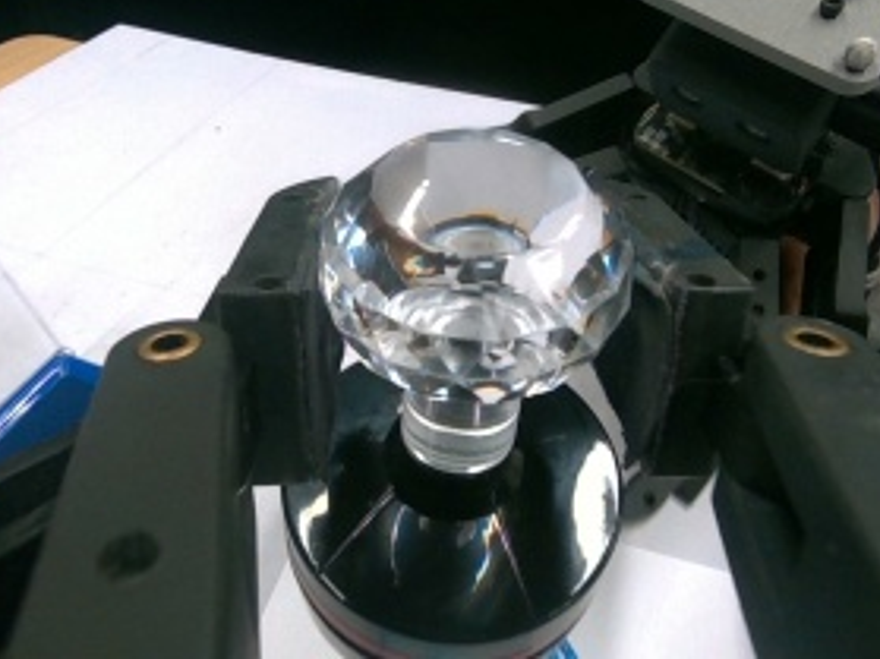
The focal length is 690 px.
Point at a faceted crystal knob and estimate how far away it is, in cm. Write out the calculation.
Pixel: (474, 250)
Edges: (361, 355), (609, 210)
Apparent size = √((609 - 361)² + (355 - 210)²) = 287 px
True size ≈ 3.5 cm
Distance = focal length · true size / apparent size = 690 · 3.5 / 287 = 8.4 cm
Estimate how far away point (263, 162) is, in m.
0.429
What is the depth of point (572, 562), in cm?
10.6
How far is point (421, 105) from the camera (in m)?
0.508
